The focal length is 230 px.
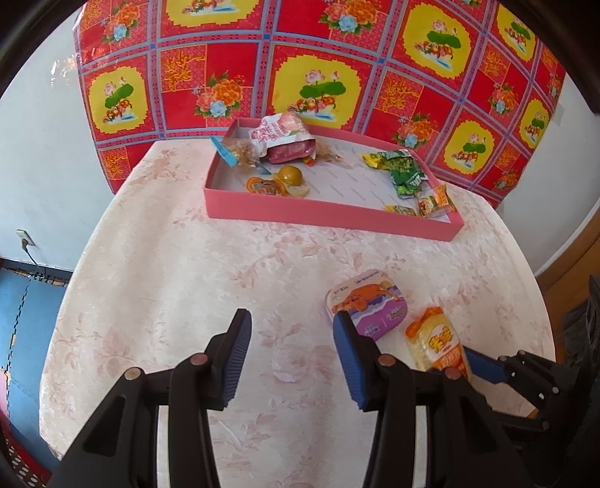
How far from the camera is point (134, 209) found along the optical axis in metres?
0.184

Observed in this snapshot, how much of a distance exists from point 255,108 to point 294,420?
0.335 m

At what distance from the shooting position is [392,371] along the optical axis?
0.224 feet

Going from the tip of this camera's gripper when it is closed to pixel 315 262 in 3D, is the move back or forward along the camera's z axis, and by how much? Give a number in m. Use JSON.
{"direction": "forward", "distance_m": 0.053}

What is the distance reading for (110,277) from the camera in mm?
141

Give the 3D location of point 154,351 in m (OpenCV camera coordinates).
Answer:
(-0.089, 0.062, 0.122)

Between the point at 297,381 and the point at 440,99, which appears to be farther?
the point at 440,99

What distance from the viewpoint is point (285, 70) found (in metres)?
0.218

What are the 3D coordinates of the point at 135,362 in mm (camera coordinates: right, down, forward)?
(-102, 70, 114)

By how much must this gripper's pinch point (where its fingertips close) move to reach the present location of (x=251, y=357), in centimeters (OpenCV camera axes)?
(-2.5, 2.9, 0.3)

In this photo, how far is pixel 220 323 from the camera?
0.143m

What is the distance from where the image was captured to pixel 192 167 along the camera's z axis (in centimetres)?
23.8

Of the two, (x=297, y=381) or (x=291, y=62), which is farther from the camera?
(x=291, y=62)

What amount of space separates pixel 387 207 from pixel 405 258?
0.060 m

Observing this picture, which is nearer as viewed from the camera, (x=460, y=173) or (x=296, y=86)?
(x=296, y=86)

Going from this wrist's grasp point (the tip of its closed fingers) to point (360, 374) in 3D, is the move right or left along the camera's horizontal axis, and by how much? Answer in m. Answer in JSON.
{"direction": "right", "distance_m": 0.025}

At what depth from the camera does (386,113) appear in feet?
0.862

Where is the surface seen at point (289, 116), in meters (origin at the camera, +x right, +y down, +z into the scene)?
(-0.001, -0.179, 0.256)

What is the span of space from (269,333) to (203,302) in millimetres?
50

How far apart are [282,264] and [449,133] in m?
0.351

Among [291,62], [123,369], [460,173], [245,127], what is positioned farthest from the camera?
[460,173]

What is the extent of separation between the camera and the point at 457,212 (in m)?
0.219

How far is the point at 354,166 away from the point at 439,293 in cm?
19.5

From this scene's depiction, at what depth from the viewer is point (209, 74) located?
21.0cm

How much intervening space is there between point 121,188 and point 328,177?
0.803 feet

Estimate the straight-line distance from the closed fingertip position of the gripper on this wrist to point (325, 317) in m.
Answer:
0.037

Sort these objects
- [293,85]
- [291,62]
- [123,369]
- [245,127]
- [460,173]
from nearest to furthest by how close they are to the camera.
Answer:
[123,369]
[291,62]
[293,85]
[245,127]
[460,173]
